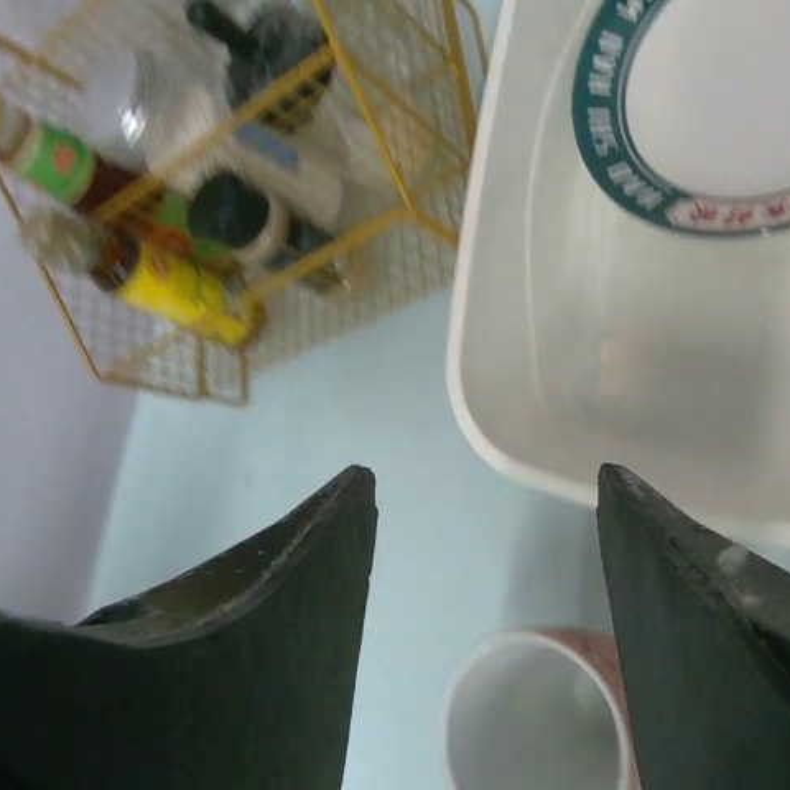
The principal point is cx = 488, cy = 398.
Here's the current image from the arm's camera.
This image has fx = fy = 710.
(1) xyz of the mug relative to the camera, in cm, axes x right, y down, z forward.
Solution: 2.2, 15.0, 31.3
